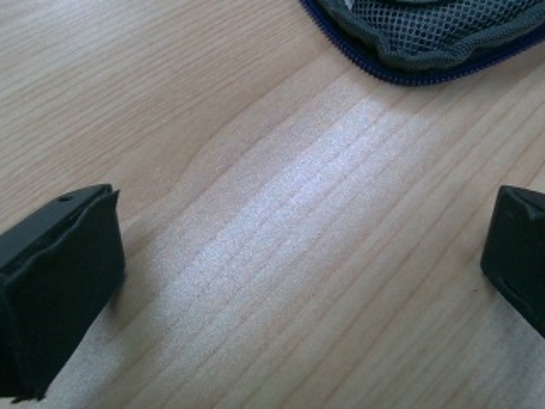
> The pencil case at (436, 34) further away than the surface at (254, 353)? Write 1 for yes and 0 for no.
1
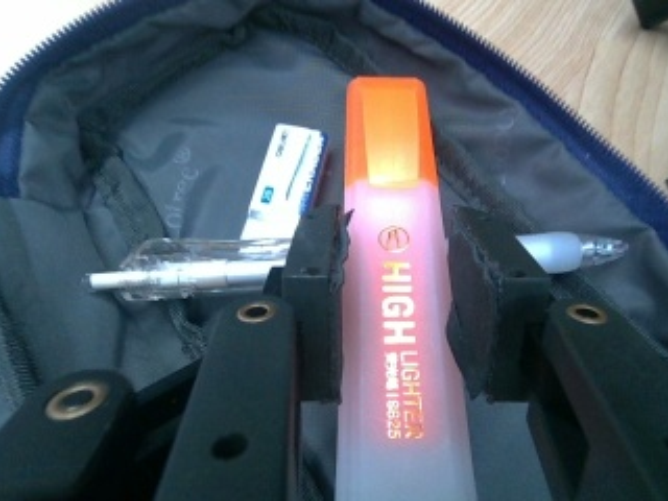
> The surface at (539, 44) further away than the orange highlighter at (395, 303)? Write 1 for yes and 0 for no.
1
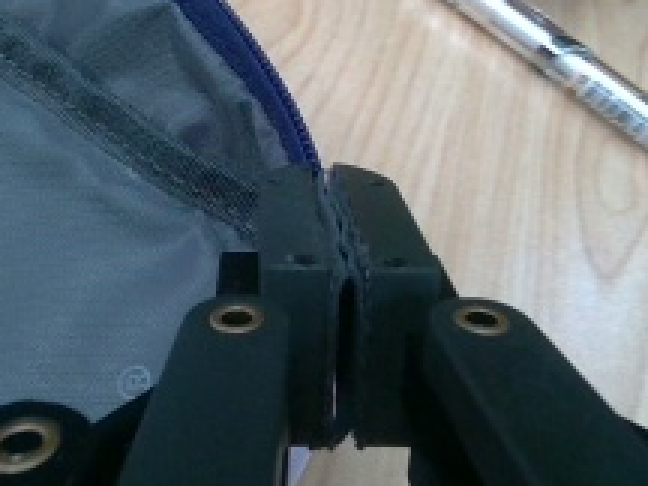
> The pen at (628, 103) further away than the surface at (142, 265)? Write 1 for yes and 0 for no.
1
